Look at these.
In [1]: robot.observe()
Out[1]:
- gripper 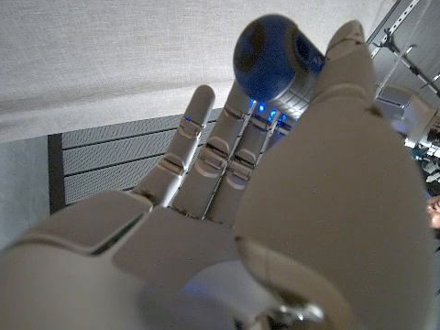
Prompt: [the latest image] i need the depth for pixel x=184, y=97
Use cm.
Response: 73.5 cm

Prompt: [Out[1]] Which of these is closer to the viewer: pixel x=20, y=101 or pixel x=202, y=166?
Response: pixel x=202, y=166

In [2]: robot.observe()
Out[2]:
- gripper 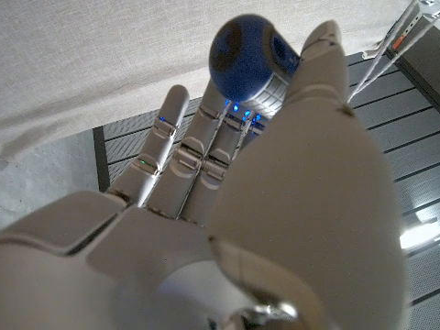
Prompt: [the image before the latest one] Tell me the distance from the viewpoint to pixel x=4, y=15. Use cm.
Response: 44.7 cm

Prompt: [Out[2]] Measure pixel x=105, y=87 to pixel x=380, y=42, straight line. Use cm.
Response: 105.1 cm

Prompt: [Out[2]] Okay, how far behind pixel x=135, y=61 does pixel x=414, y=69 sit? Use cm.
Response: 103.9 cm

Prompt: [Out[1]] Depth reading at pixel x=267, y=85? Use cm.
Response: 9.2 cm

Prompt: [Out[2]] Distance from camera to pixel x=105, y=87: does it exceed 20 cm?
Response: yes

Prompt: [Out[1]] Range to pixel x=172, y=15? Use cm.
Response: 52.3 cm

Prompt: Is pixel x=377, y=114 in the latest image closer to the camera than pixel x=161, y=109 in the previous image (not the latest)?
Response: no

